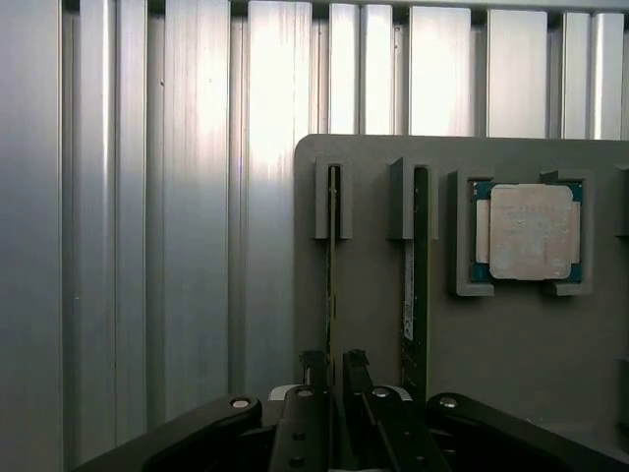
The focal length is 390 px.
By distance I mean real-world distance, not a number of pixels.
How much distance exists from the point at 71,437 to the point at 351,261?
0.526 feet

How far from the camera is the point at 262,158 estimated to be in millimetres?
188

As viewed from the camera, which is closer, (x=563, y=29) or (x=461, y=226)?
(x=461, y=226)

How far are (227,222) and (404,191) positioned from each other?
85 millimetres

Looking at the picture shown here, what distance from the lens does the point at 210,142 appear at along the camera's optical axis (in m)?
0.188

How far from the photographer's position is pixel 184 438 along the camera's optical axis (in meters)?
0.082

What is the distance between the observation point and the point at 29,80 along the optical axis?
0.184 meters

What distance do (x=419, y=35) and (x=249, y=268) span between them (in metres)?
0.143

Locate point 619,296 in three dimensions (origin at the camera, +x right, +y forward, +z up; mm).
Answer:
(151, 189, -27)

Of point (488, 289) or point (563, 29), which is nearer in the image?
point (488, 289)

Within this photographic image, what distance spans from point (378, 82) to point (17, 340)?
0.710 feet

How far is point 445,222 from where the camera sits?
18.4cm

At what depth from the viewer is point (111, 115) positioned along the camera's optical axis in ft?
0.610

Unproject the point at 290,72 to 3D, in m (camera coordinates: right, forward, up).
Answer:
(-0.011, 0.189, 0.082)

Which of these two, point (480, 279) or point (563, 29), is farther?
point (563, 29)

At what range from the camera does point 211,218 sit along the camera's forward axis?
188 mm

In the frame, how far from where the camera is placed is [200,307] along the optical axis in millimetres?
188

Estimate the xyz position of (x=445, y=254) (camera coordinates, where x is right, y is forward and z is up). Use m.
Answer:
(0.063, 0.184, -0.006)

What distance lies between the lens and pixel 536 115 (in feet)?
0.636

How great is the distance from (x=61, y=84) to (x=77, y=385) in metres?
0.146

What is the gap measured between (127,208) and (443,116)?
16.2cm
